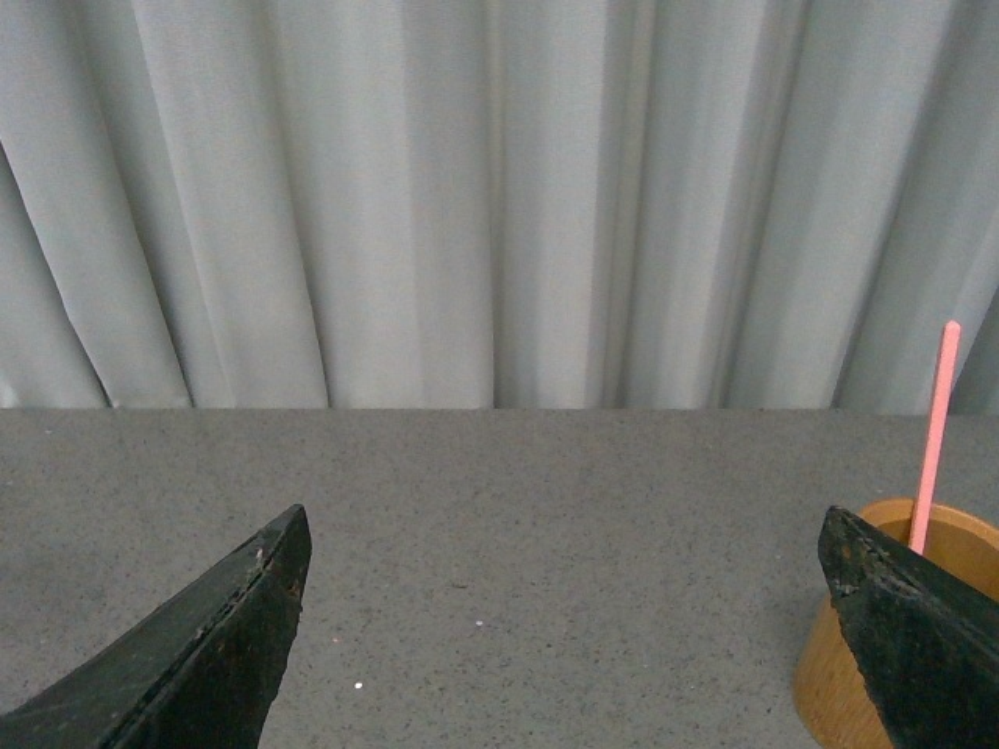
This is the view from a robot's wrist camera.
> In a straight line, how far is the coral-red chopstick @ [935, 439] from the fingertips? In centimetres, please.
29.9cm
